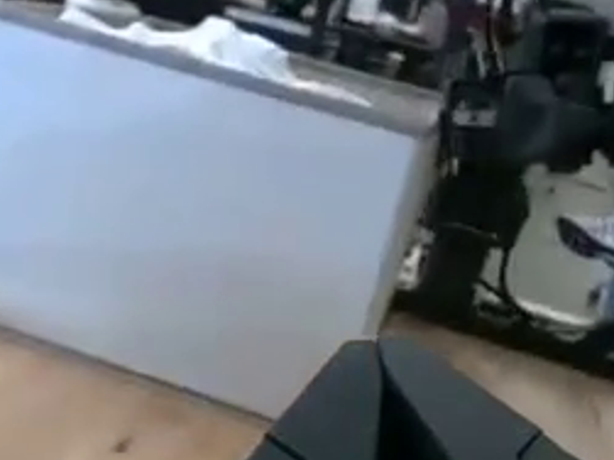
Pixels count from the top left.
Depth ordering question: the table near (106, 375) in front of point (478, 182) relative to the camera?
yes
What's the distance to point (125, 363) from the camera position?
Roughly 52.7cm from the viewpoint.
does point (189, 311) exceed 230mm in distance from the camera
yes
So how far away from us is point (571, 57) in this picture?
It's about 57.9cm away.
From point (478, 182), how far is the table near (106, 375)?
That's roughly 38.1cm.
